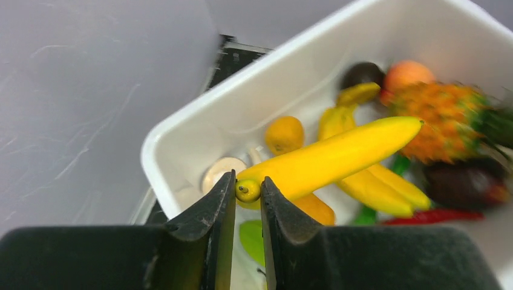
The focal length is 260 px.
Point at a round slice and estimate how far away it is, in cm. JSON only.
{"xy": [228, 163], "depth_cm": 39.6}
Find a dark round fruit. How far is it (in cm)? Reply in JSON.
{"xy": [364, 72], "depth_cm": 38.9}
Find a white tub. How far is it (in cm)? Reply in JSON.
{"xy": [438, 32], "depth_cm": 33.2}
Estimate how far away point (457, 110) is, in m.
0.28
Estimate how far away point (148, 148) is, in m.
0.30
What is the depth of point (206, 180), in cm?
38.8
